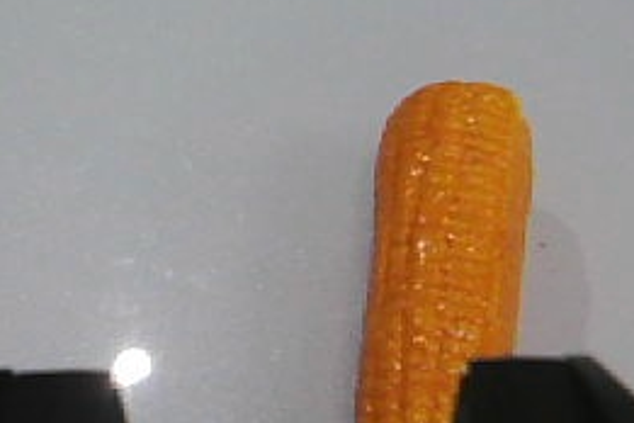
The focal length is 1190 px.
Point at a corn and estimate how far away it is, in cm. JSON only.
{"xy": [440, 305], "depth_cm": 30.0}
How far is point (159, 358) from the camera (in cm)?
34.9
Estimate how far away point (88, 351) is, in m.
0.355
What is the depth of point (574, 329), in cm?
33.7
